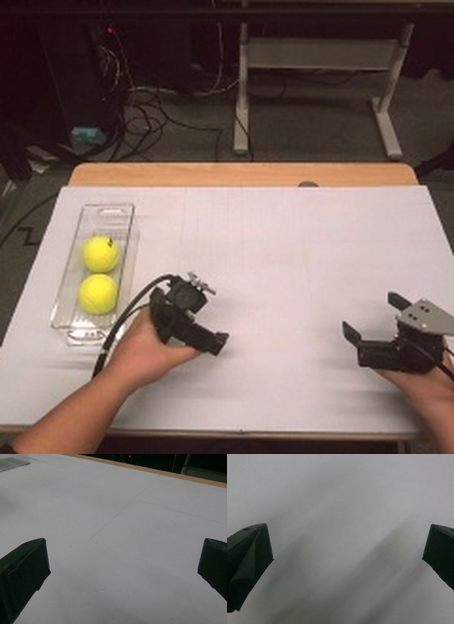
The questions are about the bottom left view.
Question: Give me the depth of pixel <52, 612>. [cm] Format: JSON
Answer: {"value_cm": 12.4}

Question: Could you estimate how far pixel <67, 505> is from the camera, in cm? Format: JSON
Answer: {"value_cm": 25.0}

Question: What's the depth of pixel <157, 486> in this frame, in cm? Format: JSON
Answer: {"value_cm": 32.0}

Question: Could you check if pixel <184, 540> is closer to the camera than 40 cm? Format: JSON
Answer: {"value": true}

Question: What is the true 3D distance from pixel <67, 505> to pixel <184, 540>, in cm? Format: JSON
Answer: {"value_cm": 18.2}

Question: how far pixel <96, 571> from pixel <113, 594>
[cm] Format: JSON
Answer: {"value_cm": 3.1}

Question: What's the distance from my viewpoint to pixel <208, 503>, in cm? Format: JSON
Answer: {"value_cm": 27.2}

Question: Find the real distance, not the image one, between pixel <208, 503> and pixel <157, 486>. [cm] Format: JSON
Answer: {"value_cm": 10.2}

